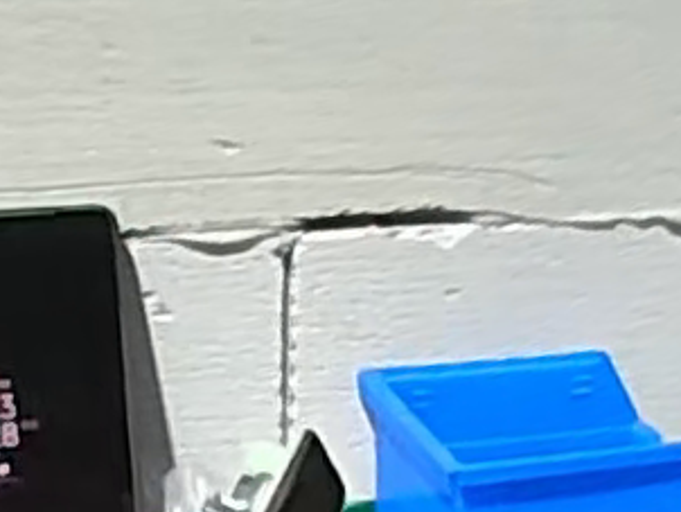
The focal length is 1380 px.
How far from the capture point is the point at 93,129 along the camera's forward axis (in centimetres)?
53.9

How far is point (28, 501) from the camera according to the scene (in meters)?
0.516

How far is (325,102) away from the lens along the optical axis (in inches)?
22.36

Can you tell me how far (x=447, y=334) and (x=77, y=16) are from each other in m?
0.210

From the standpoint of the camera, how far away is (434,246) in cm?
59.8

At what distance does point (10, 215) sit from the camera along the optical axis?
52.0 centimetres

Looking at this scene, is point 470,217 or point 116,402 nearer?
point 116,402

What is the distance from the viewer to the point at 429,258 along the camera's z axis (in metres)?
0.599

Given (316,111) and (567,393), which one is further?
(567,393)

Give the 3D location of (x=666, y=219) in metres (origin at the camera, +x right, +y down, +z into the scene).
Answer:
(0.145, -0.016, 0.630)

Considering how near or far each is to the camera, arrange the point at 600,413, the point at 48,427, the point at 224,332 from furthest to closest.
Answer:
the point at 600,413, the point at 224,332, the point at 48,427

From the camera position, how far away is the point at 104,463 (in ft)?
1.738

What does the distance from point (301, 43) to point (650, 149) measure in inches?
6.73

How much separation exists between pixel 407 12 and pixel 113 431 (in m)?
0.207

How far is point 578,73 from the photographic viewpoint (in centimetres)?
60.7

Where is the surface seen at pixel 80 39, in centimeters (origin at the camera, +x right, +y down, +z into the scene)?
(-10.0, -8.4, 53.0)

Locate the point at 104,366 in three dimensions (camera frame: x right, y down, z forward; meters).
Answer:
(-0.092, 0.043, 0.533)

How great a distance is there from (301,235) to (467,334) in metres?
0.091

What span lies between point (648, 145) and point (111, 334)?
0.836 feet

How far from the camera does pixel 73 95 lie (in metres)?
0.534

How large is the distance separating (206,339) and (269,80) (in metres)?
0.110

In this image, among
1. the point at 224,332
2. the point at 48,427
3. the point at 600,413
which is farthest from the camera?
the point at 600,413
